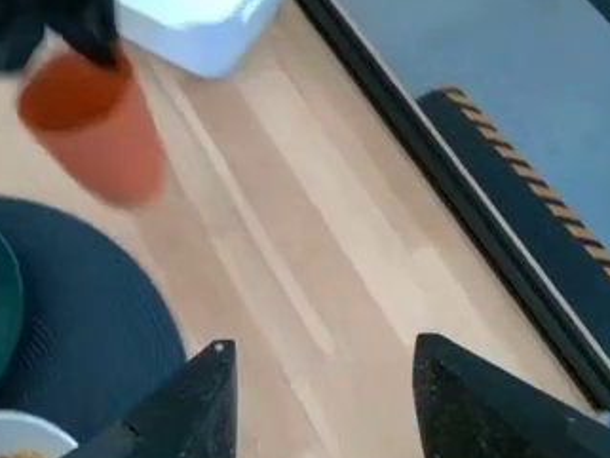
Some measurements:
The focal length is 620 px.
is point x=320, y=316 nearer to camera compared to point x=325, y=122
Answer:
yes
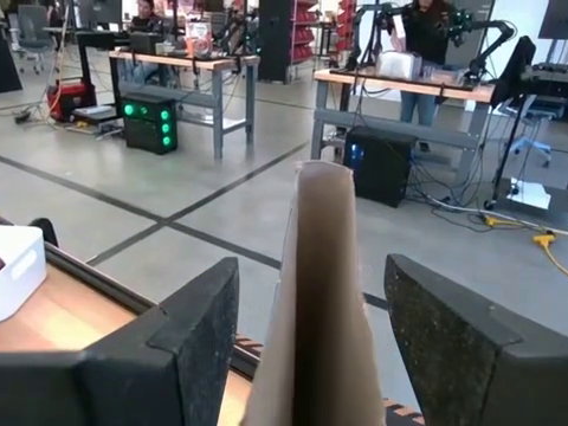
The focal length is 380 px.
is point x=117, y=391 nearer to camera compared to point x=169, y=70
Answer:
yes
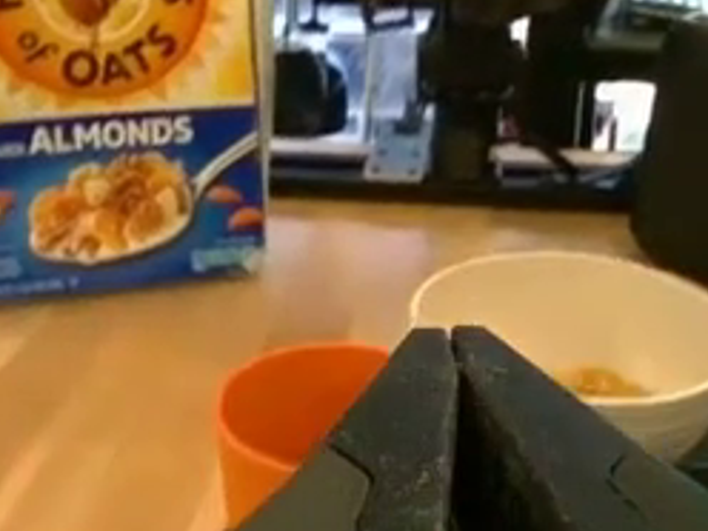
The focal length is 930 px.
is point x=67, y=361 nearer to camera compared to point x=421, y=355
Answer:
no
